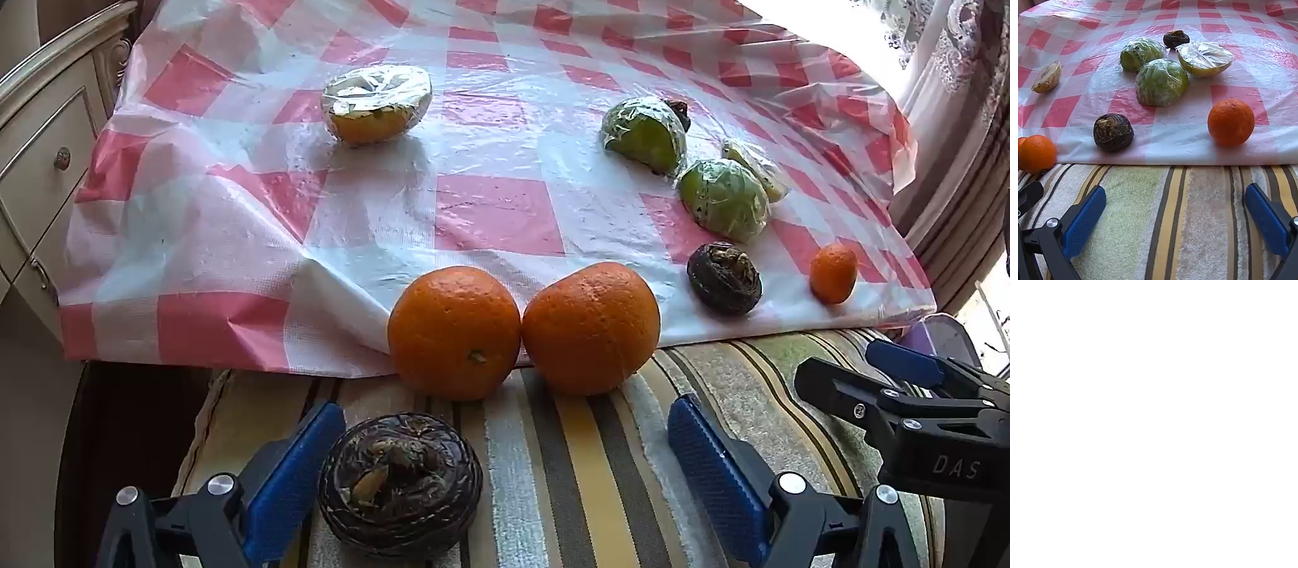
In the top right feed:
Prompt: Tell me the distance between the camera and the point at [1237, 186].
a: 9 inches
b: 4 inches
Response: b

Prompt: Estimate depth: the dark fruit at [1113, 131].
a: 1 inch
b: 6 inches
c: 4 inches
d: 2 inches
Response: b

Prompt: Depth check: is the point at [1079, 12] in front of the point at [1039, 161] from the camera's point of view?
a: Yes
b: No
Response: b

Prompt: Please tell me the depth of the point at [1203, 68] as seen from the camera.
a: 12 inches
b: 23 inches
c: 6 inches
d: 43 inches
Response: c

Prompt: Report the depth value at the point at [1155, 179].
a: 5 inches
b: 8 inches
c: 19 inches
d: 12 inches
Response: a

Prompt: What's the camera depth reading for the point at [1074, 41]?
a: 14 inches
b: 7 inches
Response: a

